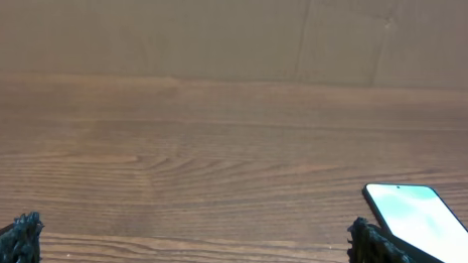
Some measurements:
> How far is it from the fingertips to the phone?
roughly 32 cm
